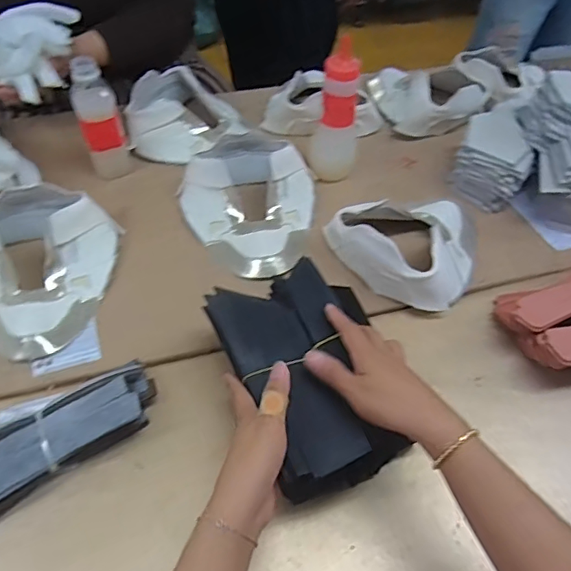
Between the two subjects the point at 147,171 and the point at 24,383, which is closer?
the point at 24,383

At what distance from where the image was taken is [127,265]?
65.9cm

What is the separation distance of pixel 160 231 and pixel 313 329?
29.3 cm

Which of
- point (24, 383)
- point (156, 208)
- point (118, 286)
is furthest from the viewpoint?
point (156, 208)

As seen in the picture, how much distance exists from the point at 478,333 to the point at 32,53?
0.654m

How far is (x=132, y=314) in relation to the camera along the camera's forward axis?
619mm

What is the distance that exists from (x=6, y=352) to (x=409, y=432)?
43.3cm

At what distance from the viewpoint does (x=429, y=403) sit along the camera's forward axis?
41.9cm

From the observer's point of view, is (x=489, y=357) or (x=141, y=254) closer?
(x=489, y=357)

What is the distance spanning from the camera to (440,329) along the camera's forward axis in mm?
611

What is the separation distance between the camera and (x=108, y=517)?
0.473m

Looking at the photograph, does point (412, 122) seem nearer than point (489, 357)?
No

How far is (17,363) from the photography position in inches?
22.26

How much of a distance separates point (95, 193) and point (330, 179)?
339 mm

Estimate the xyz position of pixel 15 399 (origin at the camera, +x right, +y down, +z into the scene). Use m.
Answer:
(-0.281, 0.118, 0.545)

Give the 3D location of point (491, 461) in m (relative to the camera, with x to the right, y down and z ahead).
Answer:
(0.151, 0.128, 0.382)

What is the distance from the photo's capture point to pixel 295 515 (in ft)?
1.591

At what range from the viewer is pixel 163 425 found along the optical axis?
535 millimetres

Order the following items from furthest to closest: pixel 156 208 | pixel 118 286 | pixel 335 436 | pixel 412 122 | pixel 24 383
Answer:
pixel 412 122, pixel 156 208, pixel 118 286, pixel 24 383, pixel 335 436

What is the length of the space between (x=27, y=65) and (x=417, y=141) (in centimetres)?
57.8

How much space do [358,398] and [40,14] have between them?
0.623 meters

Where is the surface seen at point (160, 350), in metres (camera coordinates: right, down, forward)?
(-0.141, 0.073, 0.591)

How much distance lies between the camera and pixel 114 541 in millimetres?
460
